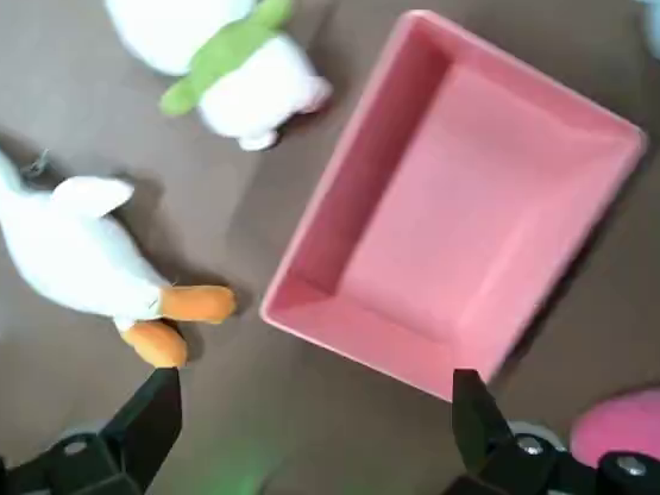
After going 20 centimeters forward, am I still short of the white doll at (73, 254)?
yes

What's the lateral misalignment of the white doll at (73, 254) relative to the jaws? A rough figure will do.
0.27 meters left

